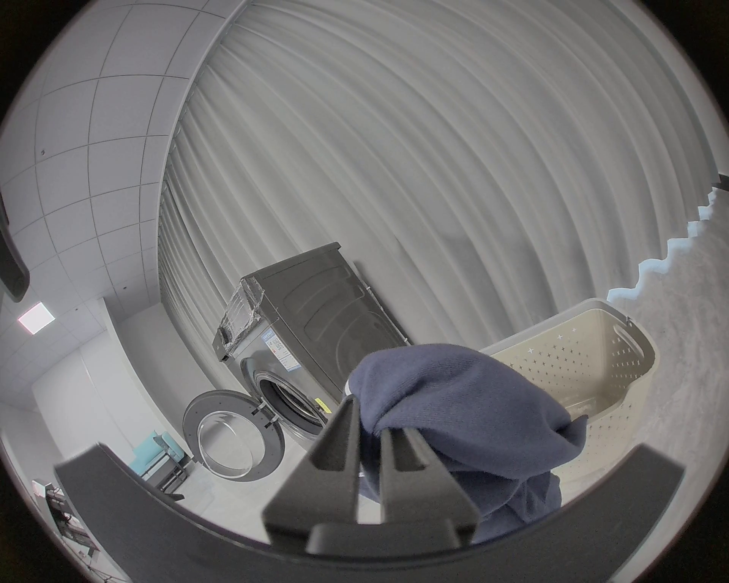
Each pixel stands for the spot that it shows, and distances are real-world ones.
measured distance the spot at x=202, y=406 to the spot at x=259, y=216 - 100.2 centimeters.
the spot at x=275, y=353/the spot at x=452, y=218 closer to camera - The spot at x=275, y=353.
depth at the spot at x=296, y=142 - 79.1 centimeters.
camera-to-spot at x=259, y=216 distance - 102.0 centimeters.
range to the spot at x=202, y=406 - 58.2 centimeters.
